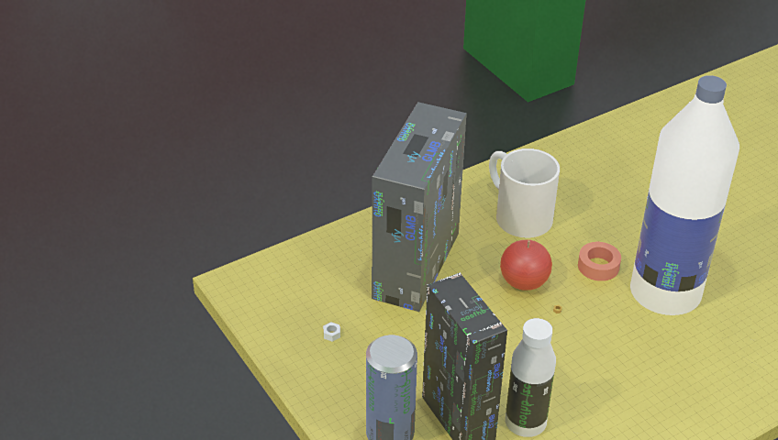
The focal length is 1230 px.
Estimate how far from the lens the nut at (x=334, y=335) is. Close to 145 cm.
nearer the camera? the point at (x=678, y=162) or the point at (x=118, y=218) The point at (x=678, y=162), I think.
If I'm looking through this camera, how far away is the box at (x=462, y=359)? Its depth is about 125 cm.
